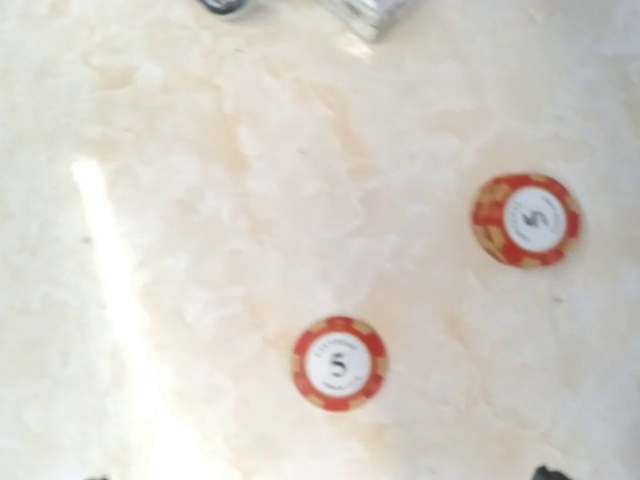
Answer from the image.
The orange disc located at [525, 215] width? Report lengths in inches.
around 1.8in

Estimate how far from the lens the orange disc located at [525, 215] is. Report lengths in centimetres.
around 19.9cm

